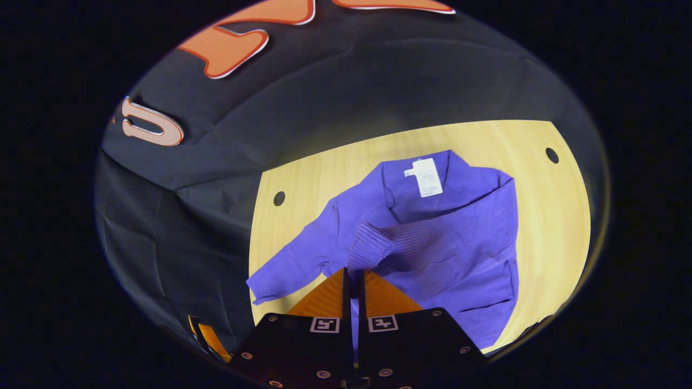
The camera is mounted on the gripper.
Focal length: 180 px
| measured depth of pixel x=469, y=233 | 26.5 cm. |
| measured depth of the white label at x=426, y=176 | 36.1 cm. |
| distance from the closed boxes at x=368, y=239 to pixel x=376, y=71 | No closed boxes in view. |
